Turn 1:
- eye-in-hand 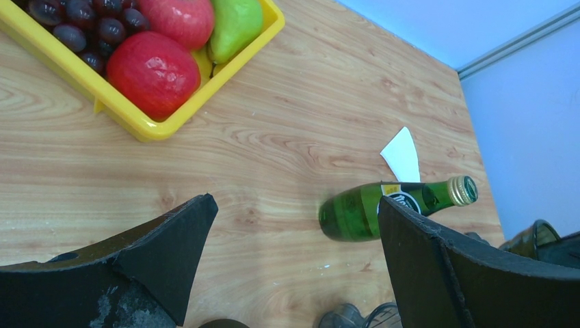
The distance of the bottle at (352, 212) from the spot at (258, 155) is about 134 mm.
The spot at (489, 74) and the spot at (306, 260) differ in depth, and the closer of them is the spot at (306, 260).
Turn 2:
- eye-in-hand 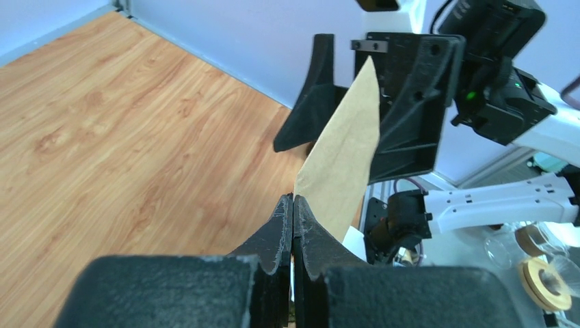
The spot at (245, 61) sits 760 mm from the camera.
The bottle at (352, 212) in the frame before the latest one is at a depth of 348 mm.
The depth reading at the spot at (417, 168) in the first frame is 577 mm.
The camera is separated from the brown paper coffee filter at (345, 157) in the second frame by 170 mm.
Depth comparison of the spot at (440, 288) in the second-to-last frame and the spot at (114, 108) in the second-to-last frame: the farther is the spot at (114, 108) in the second-to-last frame.
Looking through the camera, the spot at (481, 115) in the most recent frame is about 300 mm away.
